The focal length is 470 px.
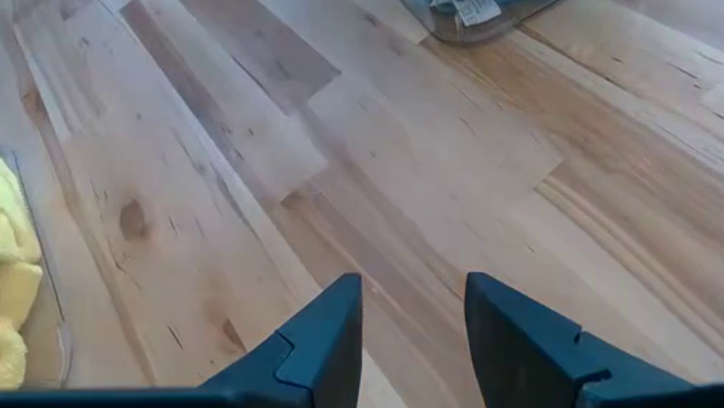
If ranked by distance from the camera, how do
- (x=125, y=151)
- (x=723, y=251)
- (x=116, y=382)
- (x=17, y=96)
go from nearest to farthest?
(x=723, y=251) → (x=116, y=382) → (x=125, y=151) → (x=17, y=96)

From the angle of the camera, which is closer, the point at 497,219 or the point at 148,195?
the point at 497,219

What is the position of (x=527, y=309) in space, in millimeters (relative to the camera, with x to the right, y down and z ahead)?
(30, 19, 83)

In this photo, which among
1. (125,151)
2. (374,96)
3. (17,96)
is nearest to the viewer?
(374,96)

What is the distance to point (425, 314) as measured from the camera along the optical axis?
8.08 inches

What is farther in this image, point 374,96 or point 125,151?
point 125,151

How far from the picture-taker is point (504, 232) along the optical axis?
0.214 meters

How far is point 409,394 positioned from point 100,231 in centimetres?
21.3

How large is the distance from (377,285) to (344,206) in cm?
4.8

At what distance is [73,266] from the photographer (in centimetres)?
27.9

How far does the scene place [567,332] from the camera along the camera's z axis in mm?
73

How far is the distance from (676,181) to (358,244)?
0.484ft

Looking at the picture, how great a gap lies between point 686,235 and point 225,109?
266 millimetres

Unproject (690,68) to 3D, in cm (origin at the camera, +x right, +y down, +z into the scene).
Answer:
(16.4, -6.8, 22.8)

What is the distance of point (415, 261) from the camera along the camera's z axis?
8.62 inches

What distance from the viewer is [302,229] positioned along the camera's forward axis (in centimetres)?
24.5

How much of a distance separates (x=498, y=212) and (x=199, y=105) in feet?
0.699

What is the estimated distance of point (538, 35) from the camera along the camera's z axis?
265mm

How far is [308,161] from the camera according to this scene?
26.8 cm

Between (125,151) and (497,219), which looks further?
(125,151)

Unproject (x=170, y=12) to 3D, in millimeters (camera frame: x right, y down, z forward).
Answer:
(-156, -156, 385)

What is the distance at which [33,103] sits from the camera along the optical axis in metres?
0.377

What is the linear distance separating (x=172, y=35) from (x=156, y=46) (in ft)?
0.050
